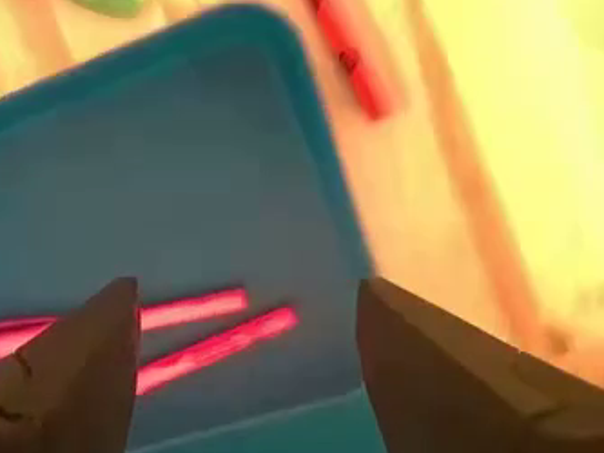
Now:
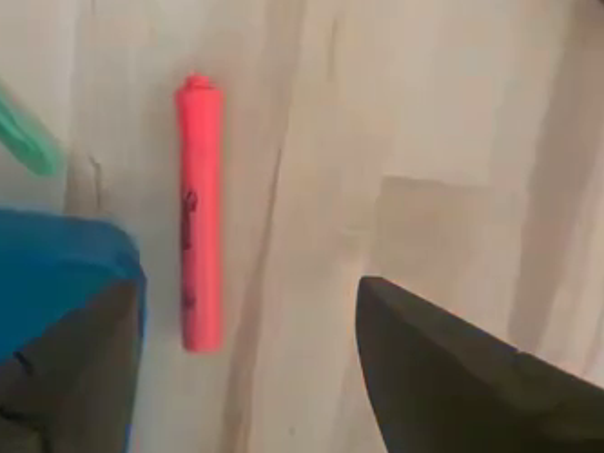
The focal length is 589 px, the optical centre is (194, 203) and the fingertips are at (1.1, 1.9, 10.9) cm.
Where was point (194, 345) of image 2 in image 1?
[376, 110]
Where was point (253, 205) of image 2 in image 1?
out of view
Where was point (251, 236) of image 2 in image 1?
out of view
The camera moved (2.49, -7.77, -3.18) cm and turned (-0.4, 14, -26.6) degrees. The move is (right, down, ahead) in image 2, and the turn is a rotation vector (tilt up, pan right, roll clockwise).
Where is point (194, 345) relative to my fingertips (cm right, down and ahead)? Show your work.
In image 1: (376, 110)
Lens distortion: small
With the camera's turn undone = (376, 110) rotated by (0.4, -14, 26.6) degrees = (253, 166)
Shift in y = 166 - 345 = -179 px
Pixels from centre = 166 - 203 = -37 px
Depth = (focal length * move down - pixels from centre * move ahead) / shift = (589 * (-7.77) - (-37) * (-3.18)) / (-179) = (-4576.53 - 117.66) / (-179) = -4694.19 / (-179) = 26.2 cm
Right of the camera = (x - centre x) * depth / focal length = (194 - 194) * 26.2 / 589 = 0.0 cm
Down from the camera = (y - centre y) * depth / focal length = (345 - 203) * 26.2 / 589 = 6.3 cm
Offset = (right, down, depth) - fingertips = (0.0, 6.3, 26.2) - (1.1, 1.9, 10.9) = (-1.1, 4.4, 15.3) cm
Between the fingers? no
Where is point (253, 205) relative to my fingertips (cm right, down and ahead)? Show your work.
In image 1: out of view, so can't triangulate
Estimated depth ≈ 26.3 cm
Right of the camera = (x - centre x) * depth / focal length = (253 - 194) * 26.3 / 589 = 2.6 cm
Down from the camera = (y - centre y) * depth / focal length = (205 - 203) * 26.3 / 589 = 0.1 cm
Offset = (right, down, depth) - fingertips = (2.6, 0.1, 26.3) - (1.1, 1.9, 10.9) = (1.5, -1.8, 15.4) cm
Between the fingers? no
